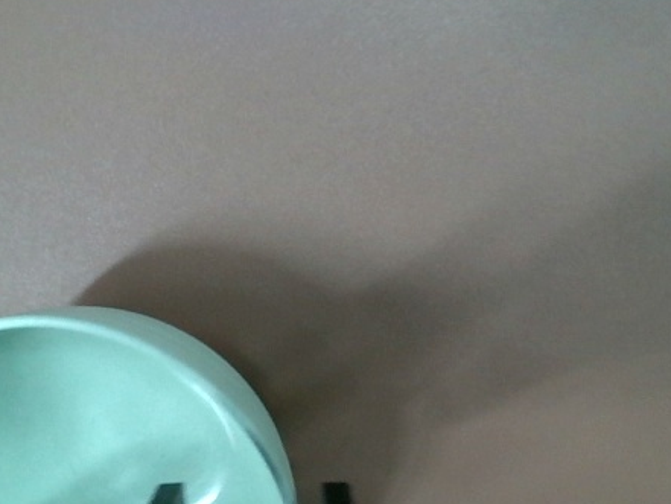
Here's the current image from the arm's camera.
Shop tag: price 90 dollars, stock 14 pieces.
### How far apart, point to point, are the spot at x=300, y=90 and the bowl located at x=63, y=433 (centimetres)? Answer in a sentence.
The distance is about 13.1 cm.

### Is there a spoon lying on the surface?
No, there is no spoon in view.

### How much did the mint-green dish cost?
Can't tell from the photo.

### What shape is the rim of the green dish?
Round, curved

### Along the viewing direction, how far away is the spot at x=591, y=148 (centimetres)? Tell me briefly.
Approximately 17.7 cm.

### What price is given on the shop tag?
The price given is 90 dollars.

